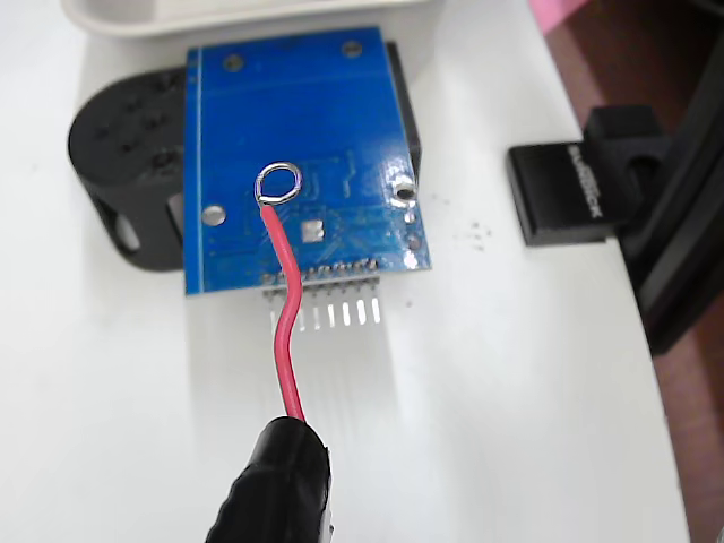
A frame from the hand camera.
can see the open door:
no
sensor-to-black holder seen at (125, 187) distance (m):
0.30
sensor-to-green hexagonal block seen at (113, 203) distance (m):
can't see any green hexagonal block
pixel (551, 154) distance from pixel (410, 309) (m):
0.11
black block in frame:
yes
